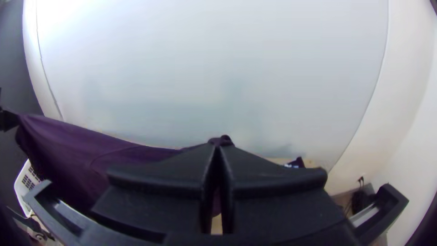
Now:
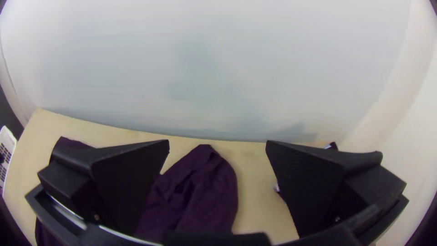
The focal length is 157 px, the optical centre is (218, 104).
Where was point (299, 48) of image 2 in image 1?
[262, 95]
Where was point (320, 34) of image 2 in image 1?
[276, 83]
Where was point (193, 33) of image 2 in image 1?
[195, 94]
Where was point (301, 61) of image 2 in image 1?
[265, 103]
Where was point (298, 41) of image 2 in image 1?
[260, 91]
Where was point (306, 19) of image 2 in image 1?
[262, 76]
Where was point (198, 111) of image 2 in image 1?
[204, 138]
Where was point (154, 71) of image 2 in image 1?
[175, 114]
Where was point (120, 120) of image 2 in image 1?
[153, 143]
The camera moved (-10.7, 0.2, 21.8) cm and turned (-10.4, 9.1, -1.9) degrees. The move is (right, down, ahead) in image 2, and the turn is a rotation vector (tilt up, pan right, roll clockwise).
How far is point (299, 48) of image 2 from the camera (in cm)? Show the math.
Match in image 1: (262, 95)
Lens distortion: too large to triangulate
Depth ~ 28.5 cm
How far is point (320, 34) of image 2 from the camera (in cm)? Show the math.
Match in image 1: (276, 83)
Lens distortion: too large to triangulate
Depth ~ 25.9 cm
